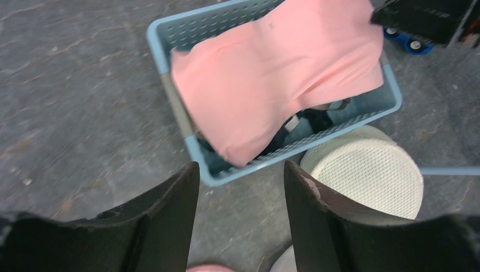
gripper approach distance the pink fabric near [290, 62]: 20 cm
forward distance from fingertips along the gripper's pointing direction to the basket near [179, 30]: 23 cm
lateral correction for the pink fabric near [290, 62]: right
